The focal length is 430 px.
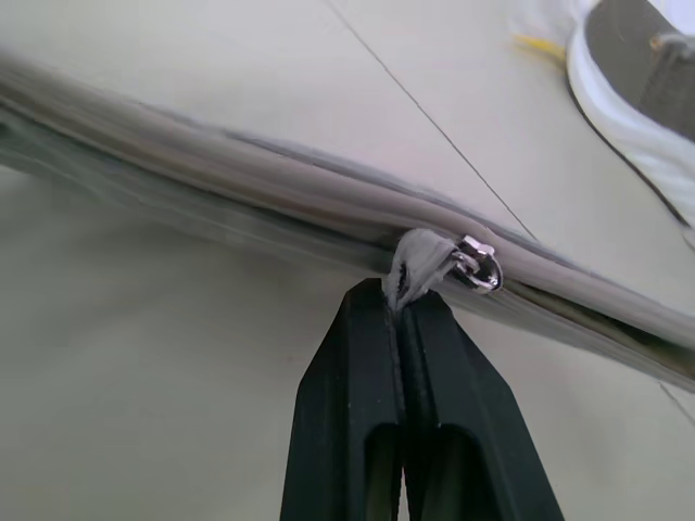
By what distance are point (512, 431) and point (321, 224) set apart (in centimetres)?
4.7

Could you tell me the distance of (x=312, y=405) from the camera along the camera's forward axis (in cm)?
6.3

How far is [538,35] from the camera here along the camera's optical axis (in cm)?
36.9

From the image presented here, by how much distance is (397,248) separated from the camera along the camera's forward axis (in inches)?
3.07

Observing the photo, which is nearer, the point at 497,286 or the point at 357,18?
the point at 497,286

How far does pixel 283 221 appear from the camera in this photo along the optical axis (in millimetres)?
83

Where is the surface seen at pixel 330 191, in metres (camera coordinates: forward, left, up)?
(0.078, 0.002, 0.012)

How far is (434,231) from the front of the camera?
0.081 m

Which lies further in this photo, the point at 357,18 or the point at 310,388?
the point at 357,18

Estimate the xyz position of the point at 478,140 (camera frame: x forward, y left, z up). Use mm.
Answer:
(267, -85, 74)

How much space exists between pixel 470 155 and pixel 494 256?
19.3cm

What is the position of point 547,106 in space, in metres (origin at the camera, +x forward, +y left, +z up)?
(0.317, -0.154, 0.114)

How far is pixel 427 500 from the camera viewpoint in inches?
2.49

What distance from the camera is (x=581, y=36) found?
1.107 feet

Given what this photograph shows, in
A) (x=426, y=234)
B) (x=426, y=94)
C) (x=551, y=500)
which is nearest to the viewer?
(x=551, y=500)

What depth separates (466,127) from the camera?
270 mm

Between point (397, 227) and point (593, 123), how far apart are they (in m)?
0.317

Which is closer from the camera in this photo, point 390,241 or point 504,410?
point 504,410

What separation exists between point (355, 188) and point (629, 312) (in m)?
0.058

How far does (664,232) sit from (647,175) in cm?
5.1

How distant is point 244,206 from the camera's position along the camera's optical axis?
82 mm

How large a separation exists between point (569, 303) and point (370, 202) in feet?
0.157

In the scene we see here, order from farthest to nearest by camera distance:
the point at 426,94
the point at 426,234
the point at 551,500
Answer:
the point at 426,94, the point at 426,234, the point at 551,500
